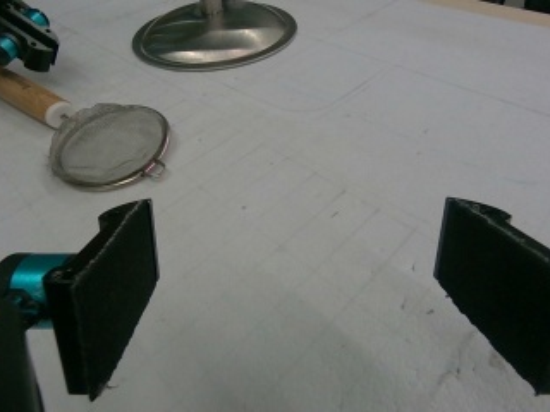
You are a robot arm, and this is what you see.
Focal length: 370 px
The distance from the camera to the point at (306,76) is 27.3 cm.
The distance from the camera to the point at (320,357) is 13.4 cm.
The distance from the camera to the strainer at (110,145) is 22.2 cm.
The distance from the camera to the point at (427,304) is 14.7 cm.
